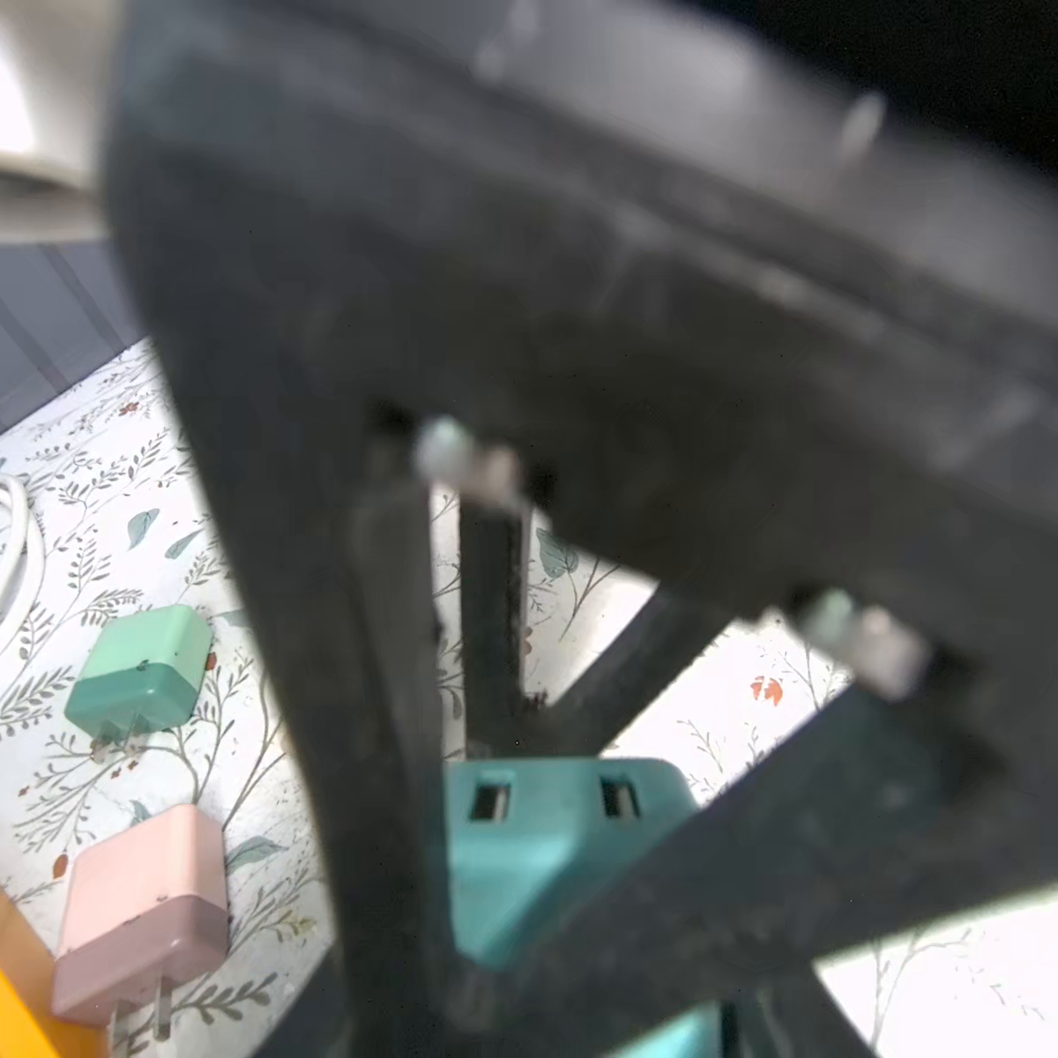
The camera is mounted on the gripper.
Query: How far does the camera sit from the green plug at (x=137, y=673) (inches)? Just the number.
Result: 9.6
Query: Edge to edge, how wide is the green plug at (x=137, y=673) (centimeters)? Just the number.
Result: 4.9
